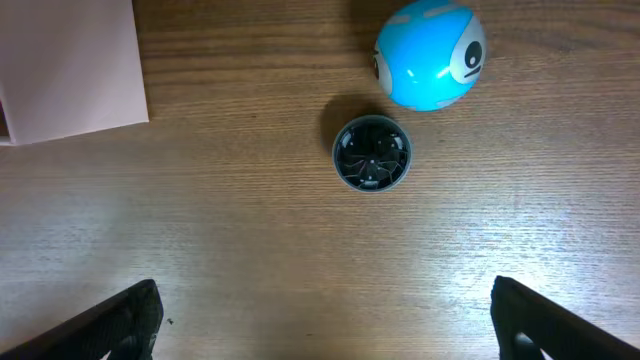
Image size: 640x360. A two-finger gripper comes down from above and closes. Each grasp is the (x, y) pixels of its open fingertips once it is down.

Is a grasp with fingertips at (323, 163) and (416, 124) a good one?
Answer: Yes

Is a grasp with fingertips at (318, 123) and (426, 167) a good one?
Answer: Yes

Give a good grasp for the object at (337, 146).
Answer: [[320, 161], [422, 138]]

